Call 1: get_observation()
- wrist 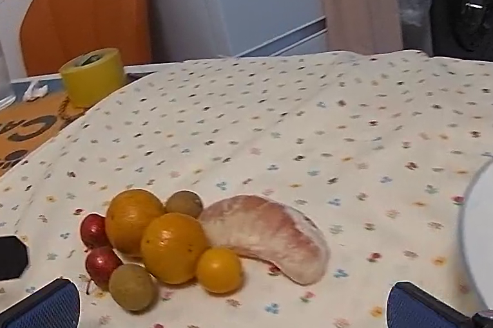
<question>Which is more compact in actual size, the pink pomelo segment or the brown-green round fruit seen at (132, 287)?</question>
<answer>brown-green round fruit</answer>
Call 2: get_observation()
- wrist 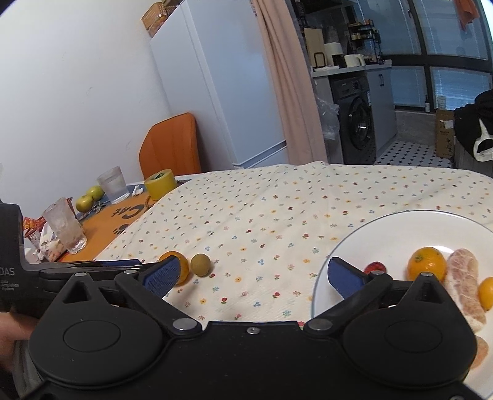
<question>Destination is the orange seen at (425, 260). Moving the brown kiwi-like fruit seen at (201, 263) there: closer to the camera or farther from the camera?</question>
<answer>closer</answer>
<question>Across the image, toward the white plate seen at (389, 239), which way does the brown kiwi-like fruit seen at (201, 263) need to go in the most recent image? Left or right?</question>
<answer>right</answer>
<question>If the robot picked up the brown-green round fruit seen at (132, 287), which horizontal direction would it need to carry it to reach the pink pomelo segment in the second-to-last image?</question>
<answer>right</answer>
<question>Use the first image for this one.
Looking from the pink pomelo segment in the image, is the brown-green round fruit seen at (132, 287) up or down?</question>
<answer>down</answer>
